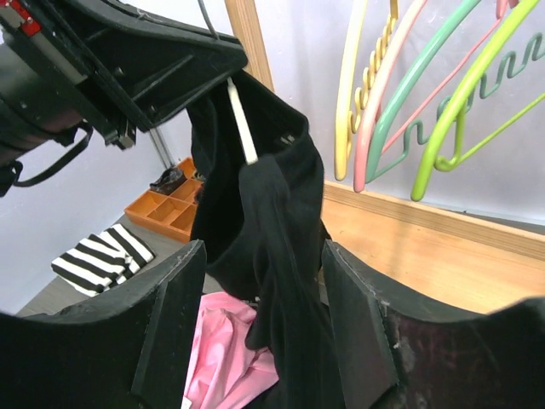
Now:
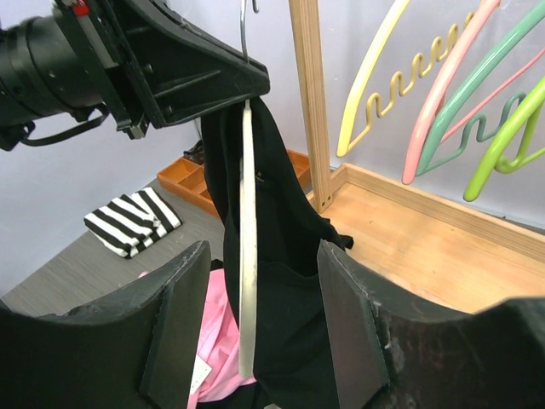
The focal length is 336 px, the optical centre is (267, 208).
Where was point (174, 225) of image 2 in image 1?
[147, 259]
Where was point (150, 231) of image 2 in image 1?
[122, 268]
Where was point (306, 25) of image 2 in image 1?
[253, 50]
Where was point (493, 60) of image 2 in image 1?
[418, 68]
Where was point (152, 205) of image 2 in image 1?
[123, 242]
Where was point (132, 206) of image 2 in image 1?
[101, 245]
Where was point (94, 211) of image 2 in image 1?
[61, 255]
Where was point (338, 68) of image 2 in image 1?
[291, 88]
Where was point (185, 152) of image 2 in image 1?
[151, 185]
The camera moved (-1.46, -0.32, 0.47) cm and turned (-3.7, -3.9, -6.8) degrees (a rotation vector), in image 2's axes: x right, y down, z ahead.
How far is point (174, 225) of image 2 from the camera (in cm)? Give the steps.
In image 1: (147, 259)
Lens distortion: small
With the camera's turn undone = (147, 259) rotated by (3.7, 3.9, 6.8) degrees = (169, 223)
Disparity in x = 169 - 174 = -5 px, too small to triangulate
Depth by eye ≈ 79.7 cm
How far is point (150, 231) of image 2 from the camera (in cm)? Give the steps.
In image 1: (122, 268)
Lens distortion: small
With the camera's turn undone = (122, 268) rotated by (3.7, 3.9, 6.8) degrees = (145, 229)
Disparity in x = 145 - 150 = -5 px, too small to triangulate
Depth by eye ≈ 77.8 cm
